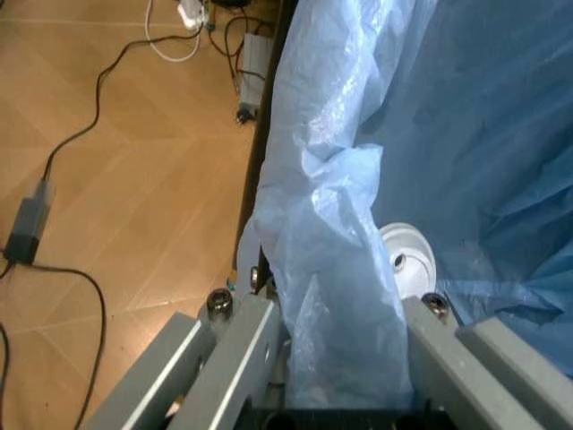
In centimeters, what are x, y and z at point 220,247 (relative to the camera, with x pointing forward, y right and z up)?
(84.5, -19.2, -7.7)

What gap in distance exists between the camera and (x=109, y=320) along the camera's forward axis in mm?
723

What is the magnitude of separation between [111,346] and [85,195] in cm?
33.1

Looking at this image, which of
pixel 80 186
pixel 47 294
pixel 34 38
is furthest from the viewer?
pixel 34 38

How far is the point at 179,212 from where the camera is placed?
853mm

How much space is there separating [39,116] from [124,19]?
1.287ft

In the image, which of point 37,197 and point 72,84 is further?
point 72,84

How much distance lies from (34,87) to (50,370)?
2.126 feet

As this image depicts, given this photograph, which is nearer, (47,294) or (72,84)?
(47,294)

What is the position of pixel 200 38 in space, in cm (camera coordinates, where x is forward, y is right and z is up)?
(108.7, -32.2, 48.8)

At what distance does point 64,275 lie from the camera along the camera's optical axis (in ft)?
2.409

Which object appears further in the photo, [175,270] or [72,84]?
[72,84]

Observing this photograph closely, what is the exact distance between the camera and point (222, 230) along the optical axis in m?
0.863

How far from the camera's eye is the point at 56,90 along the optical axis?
89.9 centimetres

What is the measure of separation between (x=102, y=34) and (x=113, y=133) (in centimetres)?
32.2

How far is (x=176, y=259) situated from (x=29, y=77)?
0.646m

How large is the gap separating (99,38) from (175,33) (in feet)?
0.827

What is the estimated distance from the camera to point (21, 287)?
0.705 metres

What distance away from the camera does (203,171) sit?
91.2cm

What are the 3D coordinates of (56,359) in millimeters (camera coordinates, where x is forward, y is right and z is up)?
(672, -540, -260)

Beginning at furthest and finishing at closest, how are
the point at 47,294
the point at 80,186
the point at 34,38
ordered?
the point at 34,38
the point at 80,186
the point at 47,294

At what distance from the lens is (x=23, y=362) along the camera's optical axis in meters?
0.658

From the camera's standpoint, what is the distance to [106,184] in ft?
2.742
